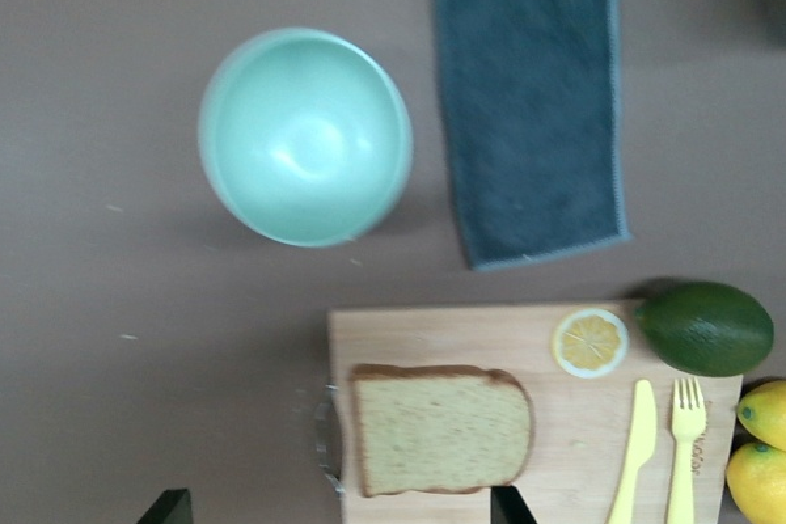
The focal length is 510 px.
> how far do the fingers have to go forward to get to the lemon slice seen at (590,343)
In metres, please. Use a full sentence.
The lemon slice seen at (590,343) lies ahead of the gripper tips, along the gripper axis, by 0.235m.
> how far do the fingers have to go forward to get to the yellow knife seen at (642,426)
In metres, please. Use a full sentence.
The yellow knife seen at (642,426) lies ahead of the gripper tips, along the gripper axis, by 0.245m.
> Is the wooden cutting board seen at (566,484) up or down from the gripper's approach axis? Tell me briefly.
You'd move down.
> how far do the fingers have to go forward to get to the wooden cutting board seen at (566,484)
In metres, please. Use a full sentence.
The wooden cutting board seen at (566,484) lies ahead of the gripper tips, along the gripper axis, by 0.262m.
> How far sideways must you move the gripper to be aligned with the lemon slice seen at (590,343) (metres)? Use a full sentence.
Centering the tool tip on the lemon slice seen at (590,343) calls for a sideways translation of 0.182m right.
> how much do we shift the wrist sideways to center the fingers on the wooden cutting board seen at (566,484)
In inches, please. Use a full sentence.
Centering the tool tip on the wooden cutting board seen at (566,484) calls for a sideways translation of 7.1in right.
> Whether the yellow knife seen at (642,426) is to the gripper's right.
yes
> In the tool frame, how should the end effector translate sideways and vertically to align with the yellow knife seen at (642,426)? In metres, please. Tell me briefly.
It's 0.234m right and 0.066m down.
